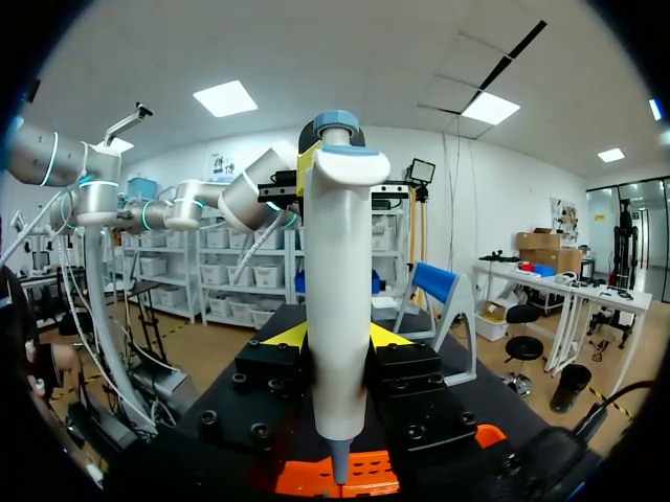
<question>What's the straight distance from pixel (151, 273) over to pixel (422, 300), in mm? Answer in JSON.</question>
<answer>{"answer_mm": 3624}</answer>
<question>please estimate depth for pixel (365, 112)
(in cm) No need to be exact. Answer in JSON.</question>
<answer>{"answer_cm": 236}</answer>
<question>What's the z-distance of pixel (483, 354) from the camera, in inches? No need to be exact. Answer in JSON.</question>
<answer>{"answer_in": 63}</answer>
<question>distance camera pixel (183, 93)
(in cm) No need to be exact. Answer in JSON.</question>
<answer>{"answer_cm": 150}</answer>
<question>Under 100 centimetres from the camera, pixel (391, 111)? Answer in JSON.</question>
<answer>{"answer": false}</answer>
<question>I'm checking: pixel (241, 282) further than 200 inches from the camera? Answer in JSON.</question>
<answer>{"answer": false}</answer>
